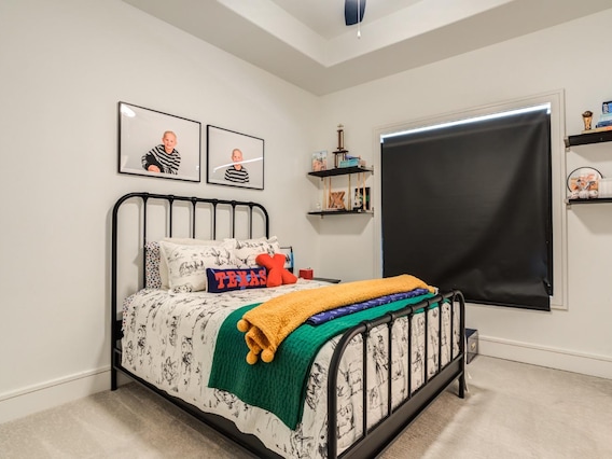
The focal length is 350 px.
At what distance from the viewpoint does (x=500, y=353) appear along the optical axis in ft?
9.68

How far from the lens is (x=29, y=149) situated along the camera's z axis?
7.15 ft

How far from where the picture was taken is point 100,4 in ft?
8.13

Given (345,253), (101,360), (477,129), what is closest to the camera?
(101,360)

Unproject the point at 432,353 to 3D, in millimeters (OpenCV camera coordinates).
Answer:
(708, 693, 1901)

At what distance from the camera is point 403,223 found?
3539mm

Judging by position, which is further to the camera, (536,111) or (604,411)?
(536,111)

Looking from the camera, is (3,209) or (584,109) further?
(584,109)

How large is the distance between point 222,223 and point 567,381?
2999 millimetres

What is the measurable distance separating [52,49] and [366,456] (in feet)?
9.54

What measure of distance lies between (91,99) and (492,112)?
319 cm

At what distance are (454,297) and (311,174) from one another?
237 centimetres

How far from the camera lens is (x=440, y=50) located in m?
3.14

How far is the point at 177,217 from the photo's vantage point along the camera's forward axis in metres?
2.87

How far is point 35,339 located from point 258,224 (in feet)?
6.35

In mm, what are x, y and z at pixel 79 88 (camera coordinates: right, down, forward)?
(-1512, -941, 2377)

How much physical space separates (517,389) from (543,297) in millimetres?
840

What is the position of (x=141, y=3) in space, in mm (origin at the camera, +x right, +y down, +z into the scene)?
(-1207, -1665, 2603)

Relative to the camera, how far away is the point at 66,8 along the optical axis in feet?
7.65

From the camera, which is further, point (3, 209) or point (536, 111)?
point (536, 111)

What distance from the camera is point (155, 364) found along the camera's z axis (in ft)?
6.60

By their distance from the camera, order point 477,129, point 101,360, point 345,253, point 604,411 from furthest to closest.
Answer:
point 345,253, point 477,129, point 101,360, point 604,411

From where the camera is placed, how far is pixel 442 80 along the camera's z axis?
131 inches
